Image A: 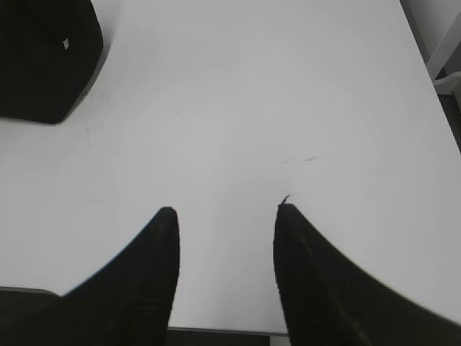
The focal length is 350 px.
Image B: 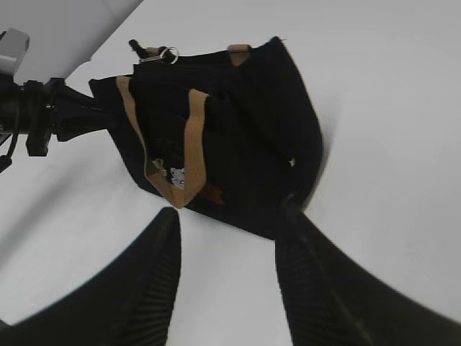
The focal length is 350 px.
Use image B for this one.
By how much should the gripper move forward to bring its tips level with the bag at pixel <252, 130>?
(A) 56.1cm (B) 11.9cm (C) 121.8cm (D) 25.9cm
(D) 25.9cm
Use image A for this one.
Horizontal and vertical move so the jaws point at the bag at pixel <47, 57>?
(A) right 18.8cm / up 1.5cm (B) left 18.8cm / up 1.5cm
(B) left 18.8cm / up 1.5cm
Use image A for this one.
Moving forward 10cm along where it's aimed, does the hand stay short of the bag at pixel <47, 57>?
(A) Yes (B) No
(A) Yes
